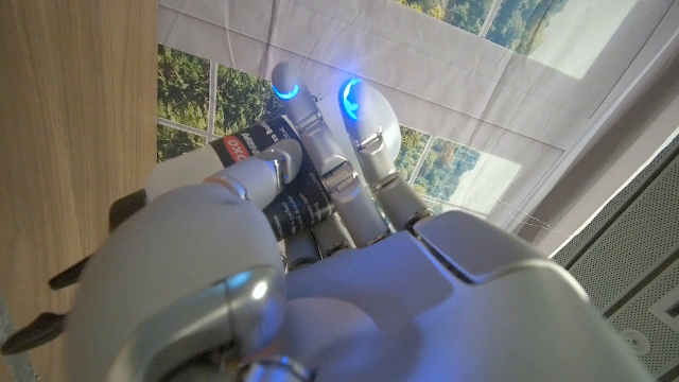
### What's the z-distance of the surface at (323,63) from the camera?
Approximately 38.0 centimetres.

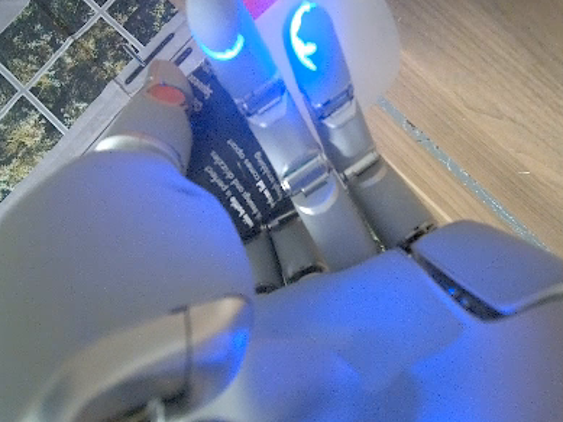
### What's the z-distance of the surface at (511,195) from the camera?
Approximately 26.3 centimetres.

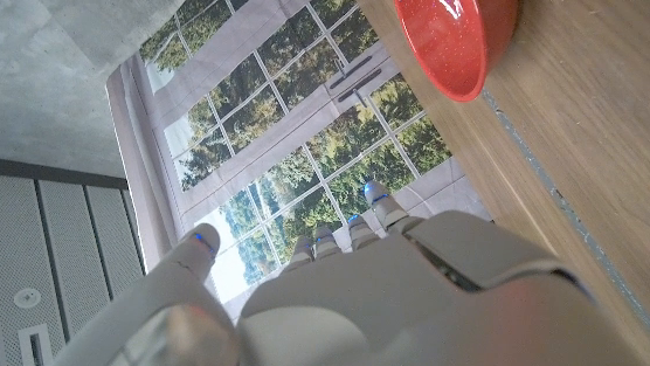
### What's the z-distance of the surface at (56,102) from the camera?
Approximately 105.7 centimetres.

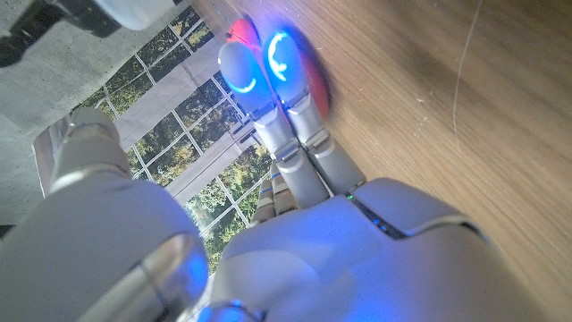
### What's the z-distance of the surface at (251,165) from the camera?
Approximately 68.0 centimetres.

